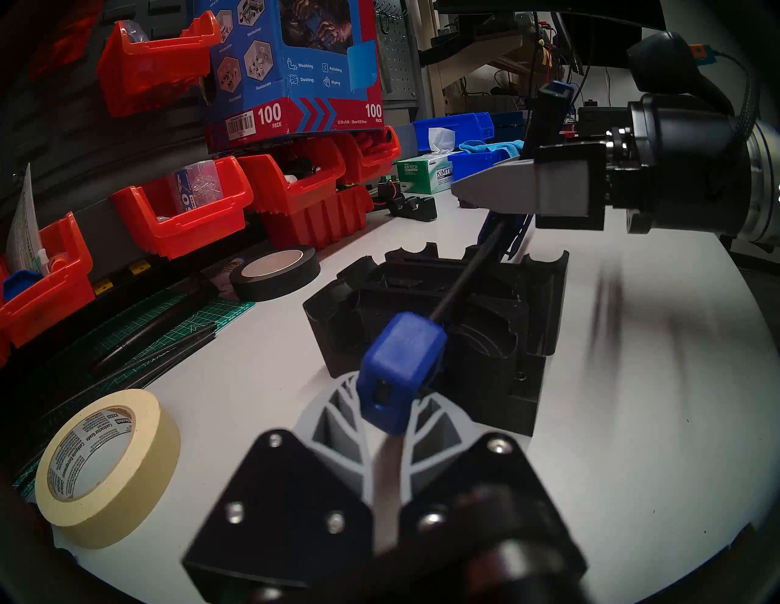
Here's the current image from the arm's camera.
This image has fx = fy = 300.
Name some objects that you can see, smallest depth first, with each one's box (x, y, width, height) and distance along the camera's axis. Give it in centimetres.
black plastic tray: [303, 243, 266, 193], 13.3 cm
red plastic bin: [110, 156, 143, 103], 21.4 cm
blue red cardboard box: [189, 0, 195, 153], 25.6 cm
black tape roll: [229, 246, 91, 56], 32.6 cm
red plastic bin: [238, 137, 107, 78], 33.2 cm
red plastic bin: [332, 126, 69, 59], 40.7 cm
red plastic bin: [261, 186, 112, 63], 43.8 cm
blue cloth: [459, 140, 65, 18], 59.8 cm
blue plastic bin: [448, 149, 61, 33], 61.5 cm
blue plastic bin: [413, 112, 82, 40], 66.6 cm

